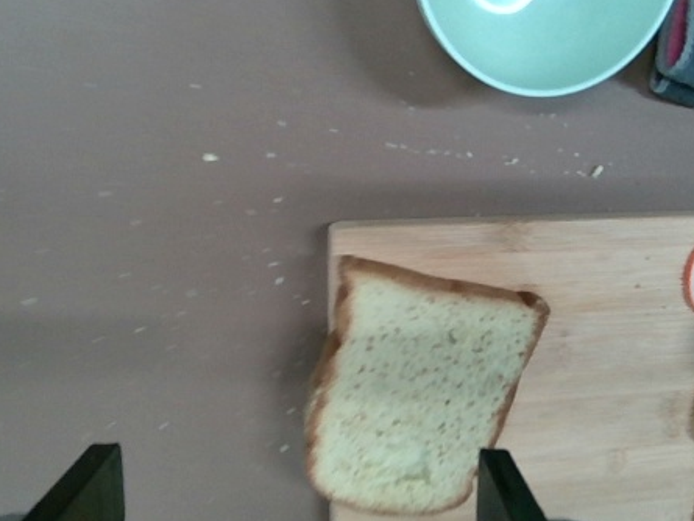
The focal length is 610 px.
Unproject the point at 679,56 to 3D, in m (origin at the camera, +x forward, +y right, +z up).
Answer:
(0.298, 0.167, 0.102)

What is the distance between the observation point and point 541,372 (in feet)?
1.155

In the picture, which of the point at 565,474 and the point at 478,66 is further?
the point at 565,474

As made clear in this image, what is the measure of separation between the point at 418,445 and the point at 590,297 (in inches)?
5.01

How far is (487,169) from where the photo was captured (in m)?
0.325

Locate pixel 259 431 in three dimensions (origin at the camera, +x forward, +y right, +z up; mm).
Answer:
(355, -51, -100)

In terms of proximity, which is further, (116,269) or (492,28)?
(116,269)

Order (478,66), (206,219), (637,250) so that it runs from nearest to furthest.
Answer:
(478,66) < (206,219) < (637,250)

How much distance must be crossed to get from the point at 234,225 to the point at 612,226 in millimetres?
204

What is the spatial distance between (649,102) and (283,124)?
0.200 m

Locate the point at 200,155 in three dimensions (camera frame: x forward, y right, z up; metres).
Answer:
(0.303, -0.074, 0.053)

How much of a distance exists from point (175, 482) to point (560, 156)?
28.9 cm

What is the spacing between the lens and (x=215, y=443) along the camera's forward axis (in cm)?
35.3

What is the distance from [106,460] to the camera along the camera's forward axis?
0.141 metres

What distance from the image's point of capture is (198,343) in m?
0.333

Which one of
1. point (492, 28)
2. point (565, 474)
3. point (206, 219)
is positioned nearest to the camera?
point (492, 28)

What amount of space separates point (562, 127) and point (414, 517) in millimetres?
246

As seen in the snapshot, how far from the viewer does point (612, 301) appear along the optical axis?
0.343 m

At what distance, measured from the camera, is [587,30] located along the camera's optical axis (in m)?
0.278

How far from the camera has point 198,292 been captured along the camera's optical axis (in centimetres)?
32.4

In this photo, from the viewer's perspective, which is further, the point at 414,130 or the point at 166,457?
the point at 166,457

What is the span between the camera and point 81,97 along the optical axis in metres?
0.287

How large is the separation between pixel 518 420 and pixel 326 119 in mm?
208
